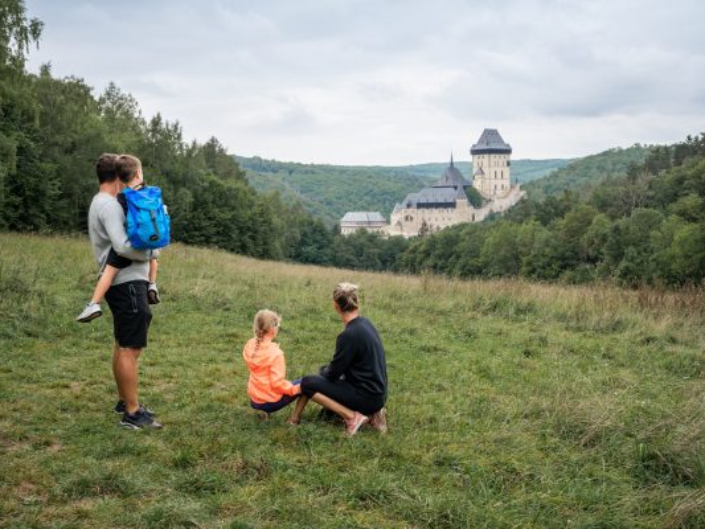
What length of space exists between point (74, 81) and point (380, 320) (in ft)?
139

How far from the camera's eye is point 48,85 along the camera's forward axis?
3739 centimetres

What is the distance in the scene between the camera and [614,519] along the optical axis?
4.25m

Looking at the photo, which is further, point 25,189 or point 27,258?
point 25,189

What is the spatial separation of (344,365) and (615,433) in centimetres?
240

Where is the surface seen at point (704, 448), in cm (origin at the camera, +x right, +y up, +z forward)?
(269, -141, 516)

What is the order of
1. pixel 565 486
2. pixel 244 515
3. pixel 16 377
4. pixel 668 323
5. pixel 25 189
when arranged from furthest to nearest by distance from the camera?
pixel 25 189 → pixel 668 323 → pixel 16 377 → pixel 565 486 → pixel 244 515

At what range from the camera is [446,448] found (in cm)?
539

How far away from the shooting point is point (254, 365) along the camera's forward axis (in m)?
6.00

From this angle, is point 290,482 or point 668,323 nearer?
point 290,482

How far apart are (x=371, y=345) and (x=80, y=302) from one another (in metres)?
6.47

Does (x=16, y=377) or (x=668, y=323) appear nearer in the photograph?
(x=16, y=377)

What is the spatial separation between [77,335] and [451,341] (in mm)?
5290

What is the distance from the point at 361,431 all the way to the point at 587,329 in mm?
6914

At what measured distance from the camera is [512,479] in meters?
4.90

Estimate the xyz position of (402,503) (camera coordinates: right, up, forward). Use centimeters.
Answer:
(32, -152, 430)

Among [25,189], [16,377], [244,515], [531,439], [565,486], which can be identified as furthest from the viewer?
[25,189]

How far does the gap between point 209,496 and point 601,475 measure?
112 inches

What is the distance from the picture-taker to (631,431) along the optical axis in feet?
19.3

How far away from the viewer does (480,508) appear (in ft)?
14.1

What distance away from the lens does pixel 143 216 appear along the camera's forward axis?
207 inches

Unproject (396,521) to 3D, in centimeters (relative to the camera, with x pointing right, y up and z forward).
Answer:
(27, -157, 411)

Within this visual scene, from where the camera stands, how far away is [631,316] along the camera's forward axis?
38.5 ft
